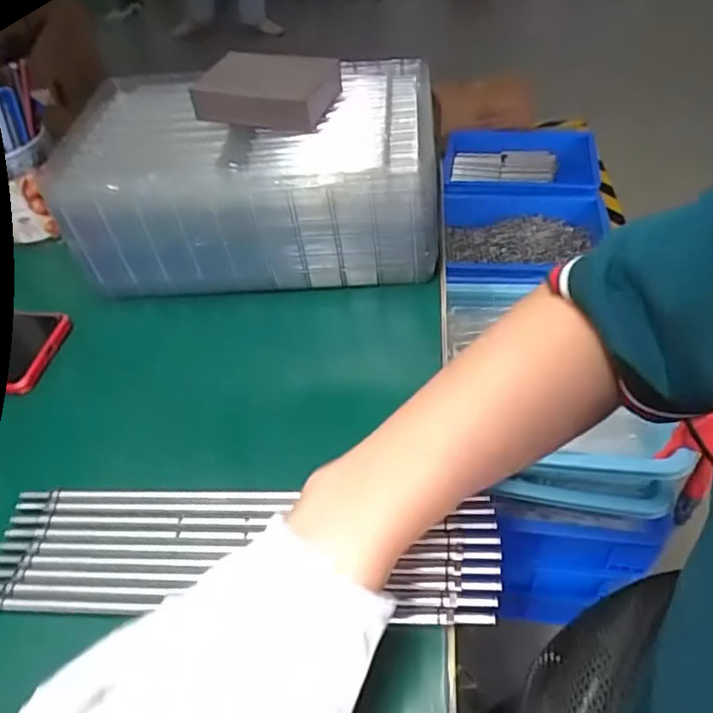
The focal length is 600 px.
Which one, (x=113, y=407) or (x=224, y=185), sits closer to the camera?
(x=224, y=185)

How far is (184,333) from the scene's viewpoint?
19.89 inches

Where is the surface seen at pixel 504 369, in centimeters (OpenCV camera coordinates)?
(7.2, 0.6, 29.0)

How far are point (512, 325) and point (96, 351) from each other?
14.37 inches

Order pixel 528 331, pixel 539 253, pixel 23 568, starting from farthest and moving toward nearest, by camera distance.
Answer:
pixel 539 253, pixel 23 568, pixel 528 331

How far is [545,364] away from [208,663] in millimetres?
200

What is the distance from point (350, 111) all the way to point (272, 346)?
0.198 m

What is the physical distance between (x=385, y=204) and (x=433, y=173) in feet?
0.127

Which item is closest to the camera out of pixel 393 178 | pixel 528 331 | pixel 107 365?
pixel 528 331

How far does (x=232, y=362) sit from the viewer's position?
52.5 cm

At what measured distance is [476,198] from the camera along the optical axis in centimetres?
149.1

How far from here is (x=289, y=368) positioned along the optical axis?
0.525 m

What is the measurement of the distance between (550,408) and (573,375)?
0.020 metres

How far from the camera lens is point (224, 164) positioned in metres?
0.410

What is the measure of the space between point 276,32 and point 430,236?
235.9 cm

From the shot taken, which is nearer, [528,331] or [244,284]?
[528,331]

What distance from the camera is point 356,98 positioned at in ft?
1.529

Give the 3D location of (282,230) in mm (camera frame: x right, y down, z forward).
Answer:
(-53, -91, 432)

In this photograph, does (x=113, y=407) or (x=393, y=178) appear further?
(x=113, y=407)

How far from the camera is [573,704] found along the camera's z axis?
1.112 feet

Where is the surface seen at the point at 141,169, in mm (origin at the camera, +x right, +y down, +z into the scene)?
(-151, -131, 420)

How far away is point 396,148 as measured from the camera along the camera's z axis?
0.419 m

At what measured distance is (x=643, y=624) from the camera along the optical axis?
0.323 metres
